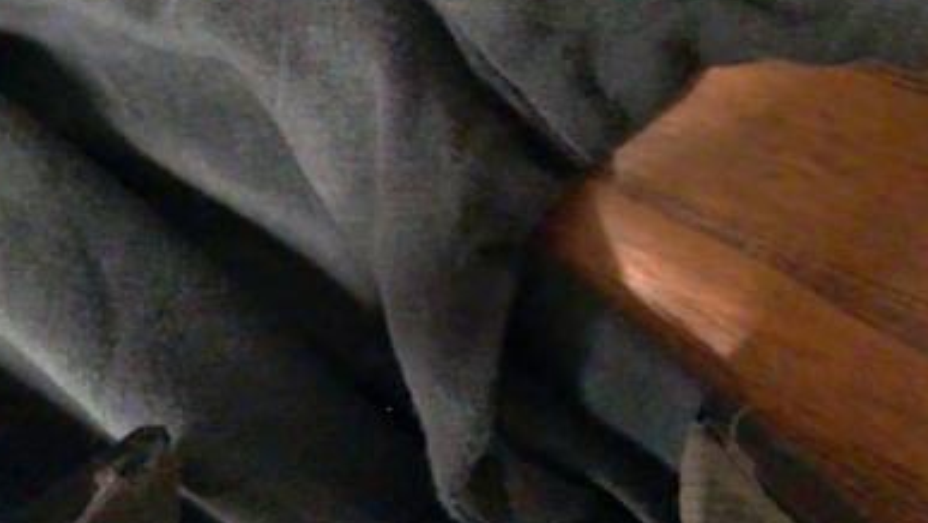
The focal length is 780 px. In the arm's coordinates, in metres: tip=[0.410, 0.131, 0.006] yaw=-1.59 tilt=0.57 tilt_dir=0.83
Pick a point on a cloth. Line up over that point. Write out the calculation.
Cloth: pixel (161, 56)
Going straight down, the gripper lands at: (448, 464)
Gap right in the image ≈ -0.053 m
Gap up in the image ≈ 0.055 m
Image right, in the arm's axes = (cos(yaw), sin(yaw)) = (cos(-1.59), sin(-1.59)) = (-0.019, -1.000)
Image up, in the arm's axes = (-sin(yaw), cos(yaw)) = (1.000, -0.019)
Move = gap right * image right + gap up * image up = -0.053 * (-0.019, -1.000) + 0.055 * (1.000, -0.019) = (0.056, 0.052) m
Target = tip + move = (0.410, 0.131) + (0.056, 0.052) = (0.466, 0.183) m
Distance to move = sqrt(0.056^2 + 0.052^2) = 0.076 m
Already lined up (within 0.02 m)? 0.076 >= 0.02, so no
